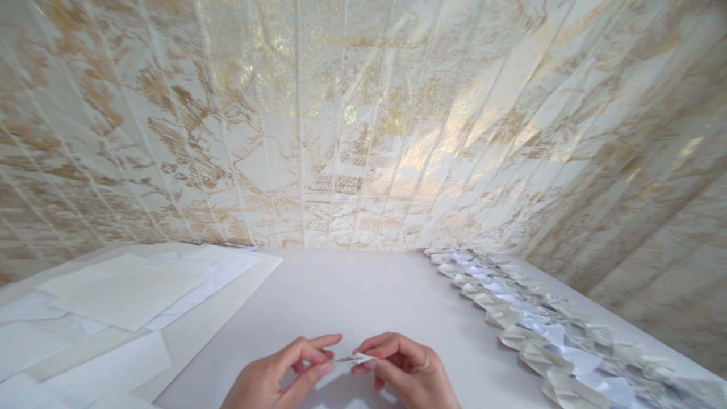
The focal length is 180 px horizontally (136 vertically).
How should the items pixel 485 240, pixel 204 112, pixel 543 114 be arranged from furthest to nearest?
pixel 485 240, pixel 543 114, pixel 204 112

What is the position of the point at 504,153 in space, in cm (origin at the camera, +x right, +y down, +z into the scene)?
(33.0, -16.6, 41.7)

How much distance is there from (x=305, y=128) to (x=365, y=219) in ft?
0.97

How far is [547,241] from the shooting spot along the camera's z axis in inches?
25.79

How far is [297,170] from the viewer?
366 mm

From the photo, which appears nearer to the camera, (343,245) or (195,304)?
(195,304)

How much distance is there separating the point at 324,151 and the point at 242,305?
40.3cm

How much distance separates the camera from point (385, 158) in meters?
0.36

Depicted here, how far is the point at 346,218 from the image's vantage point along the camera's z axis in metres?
0.46

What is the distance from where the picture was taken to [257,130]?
319mm

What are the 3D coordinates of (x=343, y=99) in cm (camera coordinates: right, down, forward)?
(-3.3, -24.6, 30.6)

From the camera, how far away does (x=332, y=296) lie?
0.36m

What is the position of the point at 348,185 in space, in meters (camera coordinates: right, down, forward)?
(-0.032, -0.063, 0.396)

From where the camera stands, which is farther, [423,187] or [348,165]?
[423,187]

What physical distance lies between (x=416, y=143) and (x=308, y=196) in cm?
27.3

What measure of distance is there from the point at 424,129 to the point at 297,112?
0.23 m

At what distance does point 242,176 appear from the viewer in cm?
36.4

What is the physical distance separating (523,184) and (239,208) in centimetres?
74.2

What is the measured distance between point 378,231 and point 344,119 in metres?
0.36

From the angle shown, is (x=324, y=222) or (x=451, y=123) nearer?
(x=451, y=123)

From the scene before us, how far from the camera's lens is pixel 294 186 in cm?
38.7

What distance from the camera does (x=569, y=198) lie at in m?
0.55

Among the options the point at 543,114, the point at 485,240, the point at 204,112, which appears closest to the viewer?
the point at 204,112
